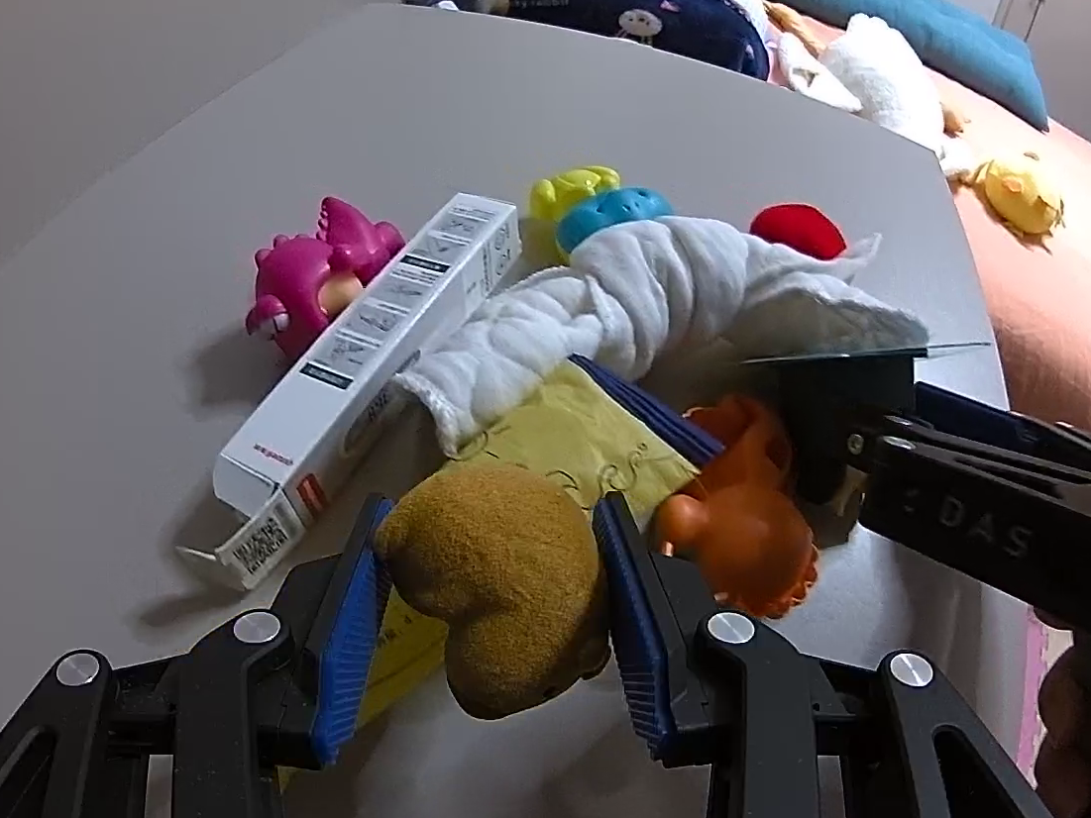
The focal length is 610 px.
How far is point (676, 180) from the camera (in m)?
0.300
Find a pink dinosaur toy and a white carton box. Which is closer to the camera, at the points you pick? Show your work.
Pink dinosaur toy: pixel (309, 278), depth: about 19.1 cm
White carton box: pixel (304, 439), depth: about 16.0 cm
Compare the depths: 16.0 < 19.1
Answer: white carton box
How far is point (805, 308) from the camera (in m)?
0.178
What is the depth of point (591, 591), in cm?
9.5
